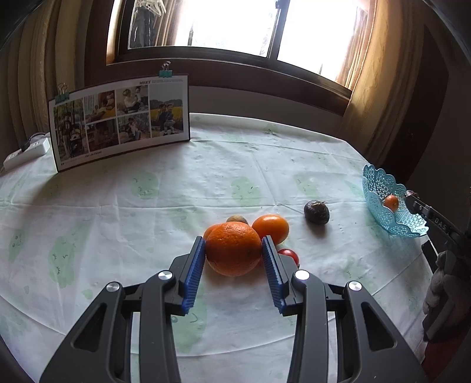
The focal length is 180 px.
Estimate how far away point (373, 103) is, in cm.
63.9
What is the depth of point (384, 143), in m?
0.778
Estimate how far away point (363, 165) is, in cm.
46.6
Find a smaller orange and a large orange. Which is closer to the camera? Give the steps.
Smaller orange: pixel (273, 225), depth ≈ 19.4 cm
Large orange: pixel (232, 244), depth ≈ 10.9 cm
Compare the depths: 10.9 < 19.4
Closer to the camera: large orange
